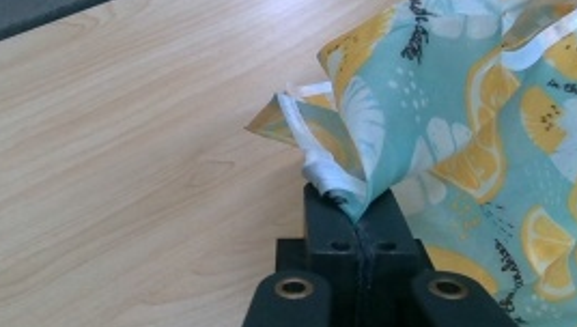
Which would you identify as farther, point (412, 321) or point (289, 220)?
point (289, 220)

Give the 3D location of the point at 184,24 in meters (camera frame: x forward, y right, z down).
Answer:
(0.367, -0.080, -0.107)

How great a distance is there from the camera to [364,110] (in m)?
0.106

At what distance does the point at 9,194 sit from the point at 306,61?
0.215 meters

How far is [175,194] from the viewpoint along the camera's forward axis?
0.282m

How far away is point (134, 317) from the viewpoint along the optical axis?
0.240m

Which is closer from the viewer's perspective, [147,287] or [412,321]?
[412,321]

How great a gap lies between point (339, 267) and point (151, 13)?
1.122ft

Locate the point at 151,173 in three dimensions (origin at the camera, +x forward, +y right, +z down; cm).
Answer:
(29.0, -8.4, 0.6)

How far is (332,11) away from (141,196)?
213 millimetres

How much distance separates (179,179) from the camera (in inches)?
11.35

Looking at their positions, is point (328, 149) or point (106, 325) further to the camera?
point (106, 325)

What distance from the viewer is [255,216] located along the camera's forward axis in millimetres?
276

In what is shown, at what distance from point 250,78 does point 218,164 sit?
7.6 centimetres

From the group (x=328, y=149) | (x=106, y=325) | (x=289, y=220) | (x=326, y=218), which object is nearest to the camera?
(x=326, y=218)

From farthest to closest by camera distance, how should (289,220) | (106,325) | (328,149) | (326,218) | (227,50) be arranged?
(227,50) → (289,220) → (106,325) → (328,149) → (326,218)

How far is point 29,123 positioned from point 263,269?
0.186m

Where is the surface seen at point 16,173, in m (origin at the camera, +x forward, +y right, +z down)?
(0.288, -0.167, 0.006)

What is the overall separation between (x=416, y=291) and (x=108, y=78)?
0.311 meters

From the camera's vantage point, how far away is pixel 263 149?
0.303m

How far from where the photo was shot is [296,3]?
0.385m

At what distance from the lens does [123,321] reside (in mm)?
239

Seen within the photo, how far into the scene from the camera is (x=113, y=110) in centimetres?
31.8
